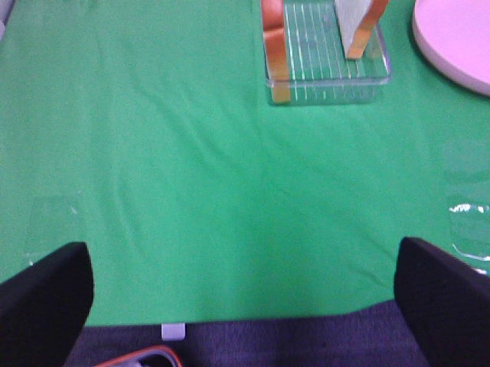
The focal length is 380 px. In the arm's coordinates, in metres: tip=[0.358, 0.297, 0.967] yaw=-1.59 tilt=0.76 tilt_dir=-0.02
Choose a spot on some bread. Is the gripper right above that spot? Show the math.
Bread: pixel (357, 15)
Spot straight below the gripper: (238, 303)
Error right in the picture: about 0.129 m
Error up in the picture: about 0.299 m
Picture right, in the arm's axes = (cos(yaw), sin(yaw)) = (cos(-1.59), sin(-1.59)) = (-0.019, -1.000)
Picture up, in the arm's axes = (-sin(yaw), cos(yaw)) = (1.000, -0.019)
Move = error right * picture right + error up * picture up = 0.129 * (-0.019, -1.000) + 0.299 * (1.000, -0.019) = (0.297, -0.135) m
Goal = tip + move = (0.358, 0.297) + (0.297, -0.135) = (0.655, 0.162) m
Length of the move = sqrt(0.297^2 + (-0.135)^2) = 0.326 m
Lined up (within 0.02 m)? 0.326 >= 0.02, so no
